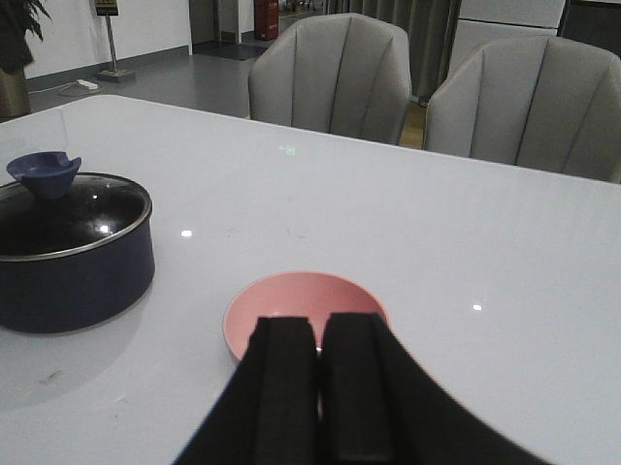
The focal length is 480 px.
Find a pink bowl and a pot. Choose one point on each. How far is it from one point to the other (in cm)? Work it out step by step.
Pink bowl: at (311, 294), depth ≈ 43.7 cm
Pot: at (76, 251), depth ≈ 40.5 cm
Difference across the image ≈ 20.3 cm
Depth difference = 43.7 − 40.5 = 3.2 cm
Total distance = √(difference across the image² + depth difference²) = √(20.3² + 3.2²) = 20.6 cm
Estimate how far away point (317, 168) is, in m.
0.805
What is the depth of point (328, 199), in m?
0.707
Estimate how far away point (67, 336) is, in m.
0.440
